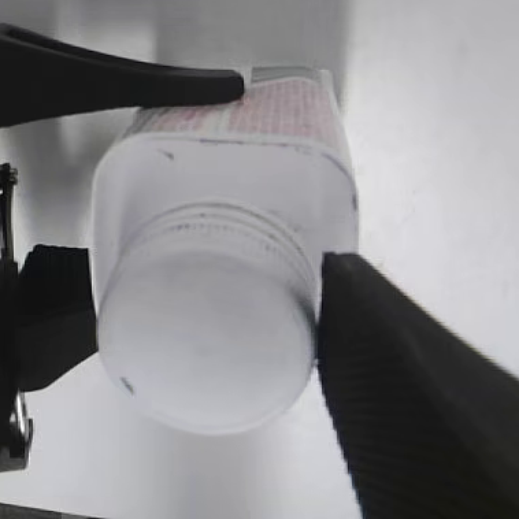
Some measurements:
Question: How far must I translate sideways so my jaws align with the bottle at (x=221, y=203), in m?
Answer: 0.010 m to the right

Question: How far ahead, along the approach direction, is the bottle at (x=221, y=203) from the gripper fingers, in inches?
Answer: 0.6 in

